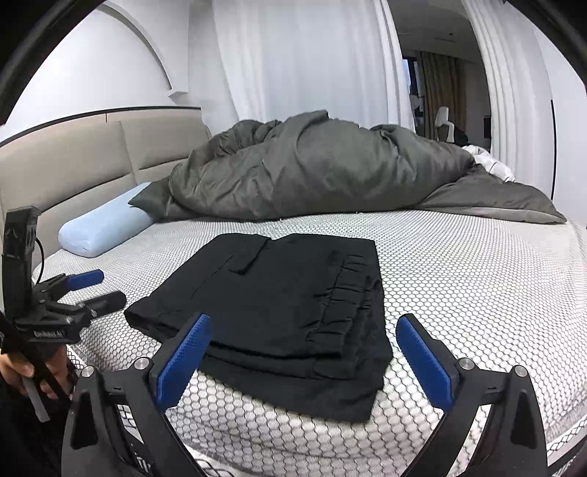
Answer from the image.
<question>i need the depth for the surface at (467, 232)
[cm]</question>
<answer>42.5 centimeters, roughly.</answer>
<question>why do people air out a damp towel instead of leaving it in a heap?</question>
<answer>spreading it out lets it dry faster, so it's less likely to smell musty.</answer>
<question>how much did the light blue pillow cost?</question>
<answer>the photo can't tell you what the pillow cost.</answer>
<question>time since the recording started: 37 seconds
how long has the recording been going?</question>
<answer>it has been going for 37 seconds.</answer>
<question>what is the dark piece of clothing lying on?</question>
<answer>it's lying on the white mattress with the honeycomb pattern.</answer>
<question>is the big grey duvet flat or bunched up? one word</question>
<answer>bunched</answer>
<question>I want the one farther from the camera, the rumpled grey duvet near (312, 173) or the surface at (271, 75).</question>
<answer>I'd go with the surface at (271, 75).</answer>
